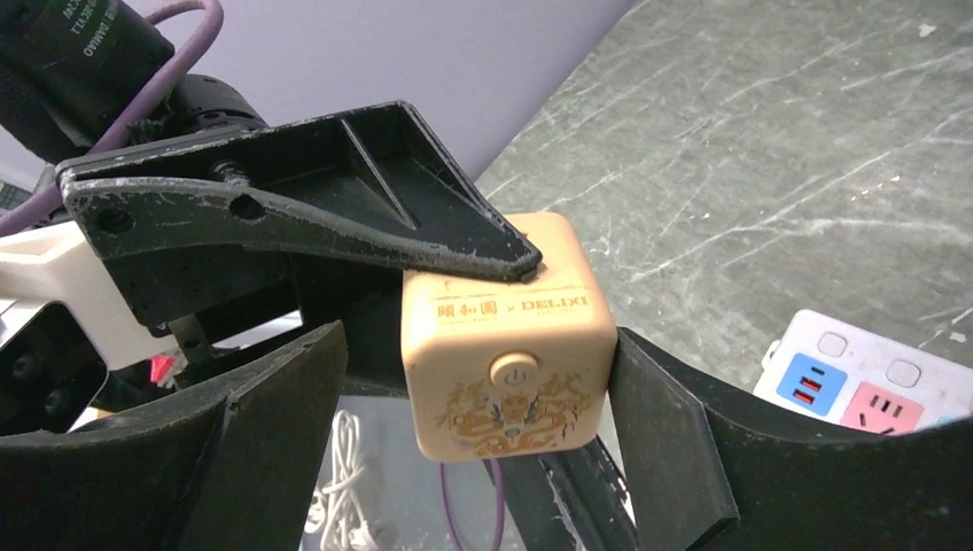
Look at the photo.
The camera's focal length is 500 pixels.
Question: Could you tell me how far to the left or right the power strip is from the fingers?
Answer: right: 24.1 cm

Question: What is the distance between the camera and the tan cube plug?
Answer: about 12.1 cm

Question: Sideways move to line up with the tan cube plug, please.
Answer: right: 0.9 cm

